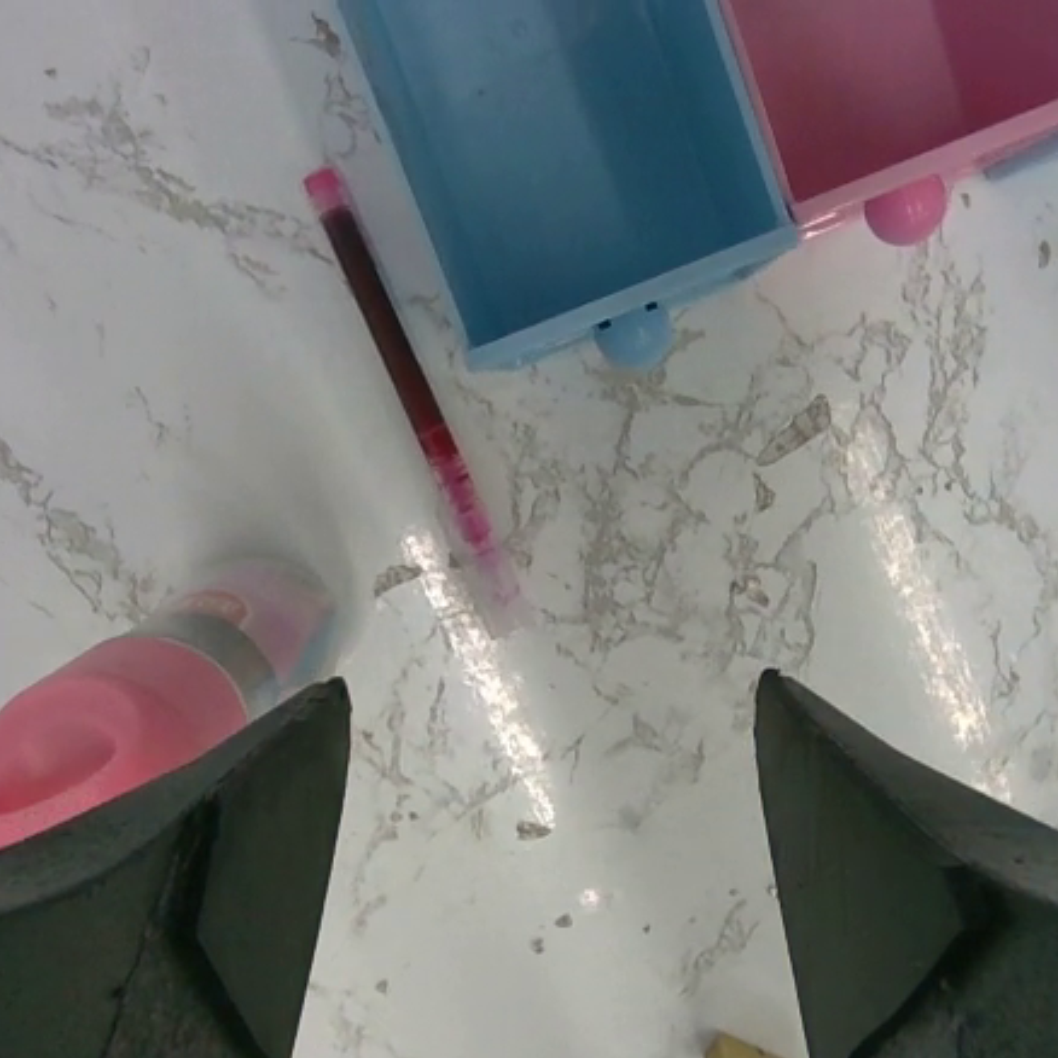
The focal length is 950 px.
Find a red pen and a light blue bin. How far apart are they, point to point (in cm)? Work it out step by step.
Red pen: pixel (479, 549), depth ≈ 28.0 cm
Light blue bin: pixel (580, 146), depth ≈ 26.0 cm
Gap in the image plane ≈ 11.5 cm
Depth gap = 28.0 − 26.0 = 2.0 cm
Total distance = √(gap in the image plane² + depth gap²) = √(11.5² + 2.0²) = 11.7 cm
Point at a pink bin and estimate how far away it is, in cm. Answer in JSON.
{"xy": [887, 97], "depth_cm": 25.9}
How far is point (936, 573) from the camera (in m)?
0.288
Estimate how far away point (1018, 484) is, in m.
0.283
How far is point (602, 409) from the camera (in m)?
0.278
